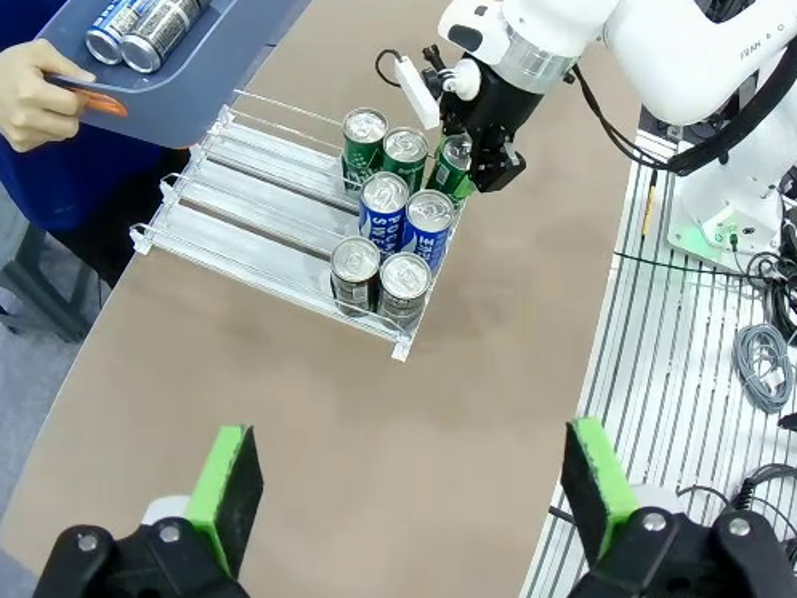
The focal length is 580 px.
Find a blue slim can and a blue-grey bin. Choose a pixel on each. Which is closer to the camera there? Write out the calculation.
Blue slim can: at (430, 209), depth ~ 60.3 cm
Blue-grey bin: at (170, 105), depth ~ 45.2 cm
Comparison: 45.2 < 60.3
Closer: blue-grey bin
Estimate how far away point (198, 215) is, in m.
0.73
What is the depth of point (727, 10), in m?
2.09
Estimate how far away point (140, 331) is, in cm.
65.6
